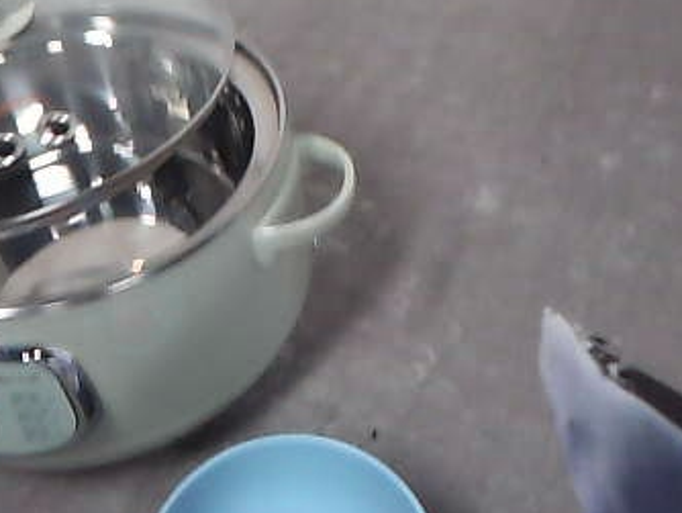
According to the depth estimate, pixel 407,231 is 23 inches from the camera.
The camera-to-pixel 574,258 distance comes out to 22 inches.
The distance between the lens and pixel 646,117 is 25 inches.
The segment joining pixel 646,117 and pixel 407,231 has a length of 8 inches.
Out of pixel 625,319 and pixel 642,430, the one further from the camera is pixel 625,319.
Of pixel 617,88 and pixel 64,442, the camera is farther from pixel 617,88.
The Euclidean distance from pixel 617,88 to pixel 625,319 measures 8 inches.
